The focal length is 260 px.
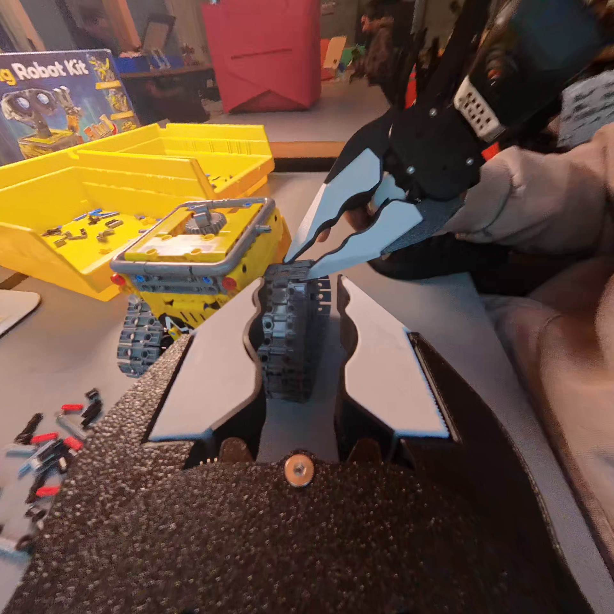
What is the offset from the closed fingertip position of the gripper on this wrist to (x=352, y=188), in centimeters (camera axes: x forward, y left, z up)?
(3.4, -3.3, 7.1)

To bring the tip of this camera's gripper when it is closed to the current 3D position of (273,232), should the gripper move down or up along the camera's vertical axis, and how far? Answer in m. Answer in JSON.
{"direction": "up", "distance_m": 0.042}

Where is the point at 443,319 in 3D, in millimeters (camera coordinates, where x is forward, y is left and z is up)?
(263, -139, -13)

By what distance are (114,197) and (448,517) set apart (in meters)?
0.61

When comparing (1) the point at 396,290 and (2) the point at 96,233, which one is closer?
(1) the point at 396,290

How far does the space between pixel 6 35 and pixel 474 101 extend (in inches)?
27.98

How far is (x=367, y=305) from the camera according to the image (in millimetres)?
110

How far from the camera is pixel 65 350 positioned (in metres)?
0.26

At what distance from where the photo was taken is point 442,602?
0.123 ft

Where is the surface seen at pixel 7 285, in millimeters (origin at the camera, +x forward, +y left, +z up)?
(347, 403, 29)

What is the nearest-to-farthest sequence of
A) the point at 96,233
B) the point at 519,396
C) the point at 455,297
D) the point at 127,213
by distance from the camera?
1. the point at 519,396
2. the point at 455,297
3. the point at 96,233
4. the point at 127,213

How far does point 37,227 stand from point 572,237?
749 millimetres

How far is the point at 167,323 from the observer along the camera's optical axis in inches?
6.80

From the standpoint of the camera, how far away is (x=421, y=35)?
2643mm

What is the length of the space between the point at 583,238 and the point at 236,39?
98.3cm

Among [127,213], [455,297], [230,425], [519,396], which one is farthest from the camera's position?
[127,213]

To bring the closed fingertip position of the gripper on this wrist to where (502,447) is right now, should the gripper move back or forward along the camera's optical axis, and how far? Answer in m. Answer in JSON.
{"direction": "back", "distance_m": 0.093}

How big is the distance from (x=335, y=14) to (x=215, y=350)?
5872 millimetres

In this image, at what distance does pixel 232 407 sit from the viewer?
6.8cm

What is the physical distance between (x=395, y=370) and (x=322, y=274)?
121 mm

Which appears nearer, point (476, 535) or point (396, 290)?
point (476, 535)

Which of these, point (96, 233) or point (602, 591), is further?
point (96, 233)

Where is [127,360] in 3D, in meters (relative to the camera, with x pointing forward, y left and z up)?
(0.182, 0.127, -0.038)

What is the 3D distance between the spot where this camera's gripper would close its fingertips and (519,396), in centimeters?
19.3

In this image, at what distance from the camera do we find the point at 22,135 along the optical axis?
428mm

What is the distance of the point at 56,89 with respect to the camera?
439 mm

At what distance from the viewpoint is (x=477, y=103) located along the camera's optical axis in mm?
158
